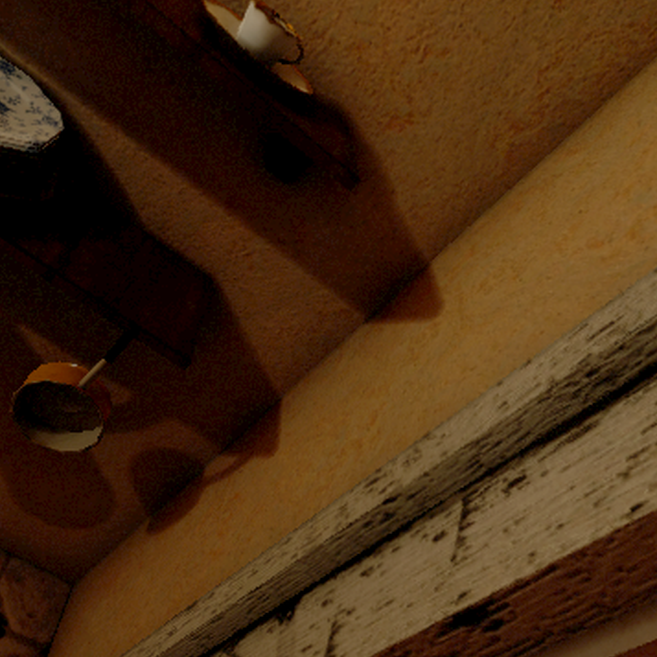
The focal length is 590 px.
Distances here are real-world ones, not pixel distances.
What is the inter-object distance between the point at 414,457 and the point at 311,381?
500 millimetres

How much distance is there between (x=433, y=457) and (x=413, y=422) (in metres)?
0.15

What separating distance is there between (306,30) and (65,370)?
716 millimetres

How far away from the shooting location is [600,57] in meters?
0.99

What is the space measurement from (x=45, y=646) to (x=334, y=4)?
173 cm

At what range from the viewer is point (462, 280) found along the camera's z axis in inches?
40.9

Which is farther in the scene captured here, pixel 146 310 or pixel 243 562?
pixel 243 562

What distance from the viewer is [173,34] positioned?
0.67 metres

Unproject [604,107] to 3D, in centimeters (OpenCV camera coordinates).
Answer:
(43, -35, 102)

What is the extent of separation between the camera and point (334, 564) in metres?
0.84

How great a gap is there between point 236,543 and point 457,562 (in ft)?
1.77

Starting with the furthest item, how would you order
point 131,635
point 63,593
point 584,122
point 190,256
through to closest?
point 63,593
point 131,635
point 190,256
point 584,122

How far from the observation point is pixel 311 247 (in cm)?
114

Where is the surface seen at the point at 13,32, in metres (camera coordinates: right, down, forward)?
(-0.52, -0.49, 0.90)

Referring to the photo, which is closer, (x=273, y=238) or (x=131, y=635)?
(x=273, y=238)

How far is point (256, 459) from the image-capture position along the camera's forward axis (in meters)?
1.25

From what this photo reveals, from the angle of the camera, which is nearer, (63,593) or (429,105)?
(429,105)

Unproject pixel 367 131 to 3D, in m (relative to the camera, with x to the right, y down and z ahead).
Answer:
(0.06, -0.34, 1.03)

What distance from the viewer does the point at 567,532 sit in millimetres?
615

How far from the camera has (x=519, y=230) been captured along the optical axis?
99 cm

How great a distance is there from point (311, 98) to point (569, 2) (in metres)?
0.40

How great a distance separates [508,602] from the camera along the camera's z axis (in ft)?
2.11

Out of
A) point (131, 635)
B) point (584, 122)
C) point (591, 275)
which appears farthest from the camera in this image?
point (131, 635)
